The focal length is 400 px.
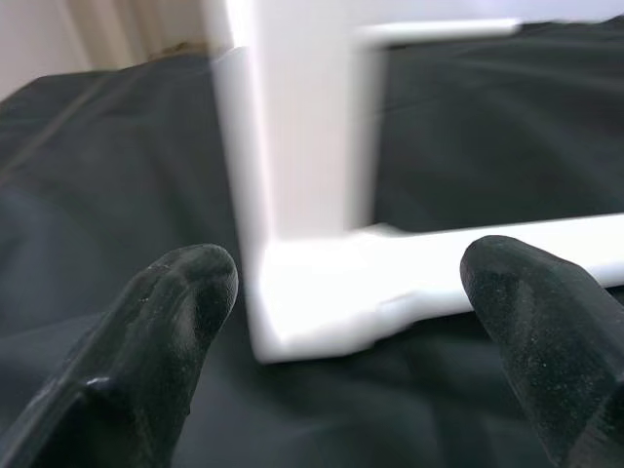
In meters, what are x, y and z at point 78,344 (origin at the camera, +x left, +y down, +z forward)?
(0.037, 0.018, 0.062)

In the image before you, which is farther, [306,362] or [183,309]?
[306,362]

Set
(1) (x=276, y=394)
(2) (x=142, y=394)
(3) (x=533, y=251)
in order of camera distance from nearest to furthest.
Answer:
(2) (x=142, y=394) → (3) (x=533, y=251) → (1) (x=276, y=394)

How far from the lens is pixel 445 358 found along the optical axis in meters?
0.158

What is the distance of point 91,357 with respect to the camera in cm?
5.9

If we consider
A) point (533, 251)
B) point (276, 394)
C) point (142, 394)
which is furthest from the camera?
point (276, 394)

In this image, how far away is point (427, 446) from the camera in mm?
142

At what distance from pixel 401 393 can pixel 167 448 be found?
0.334ft

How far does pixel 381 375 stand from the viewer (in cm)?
15.4

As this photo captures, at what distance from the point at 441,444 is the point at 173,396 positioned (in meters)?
0.111

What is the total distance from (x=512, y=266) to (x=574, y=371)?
2.5cm

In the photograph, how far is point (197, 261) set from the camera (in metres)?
0.087

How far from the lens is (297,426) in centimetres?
14.0

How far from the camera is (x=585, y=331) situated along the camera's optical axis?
0.204ft

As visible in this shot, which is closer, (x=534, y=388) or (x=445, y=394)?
(x=534, y=388)

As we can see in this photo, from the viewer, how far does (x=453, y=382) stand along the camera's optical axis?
0.152 metres

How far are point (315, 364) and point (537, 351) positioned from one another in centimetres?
9.9

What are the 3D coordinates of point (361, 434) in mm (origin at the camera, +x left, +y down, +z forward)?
(-16, 72, 141)

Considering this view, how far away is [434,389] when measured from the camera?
15.1 centimetres

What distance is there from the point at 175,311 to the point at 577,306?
6.9 centimetres

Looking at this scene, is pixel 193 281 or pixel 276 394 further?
pixel 276 394

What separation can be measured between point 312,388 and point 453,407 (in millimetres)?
53

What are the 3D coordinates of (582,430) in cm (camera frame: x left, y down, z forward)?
(-4.2, 3.1, 6.2)
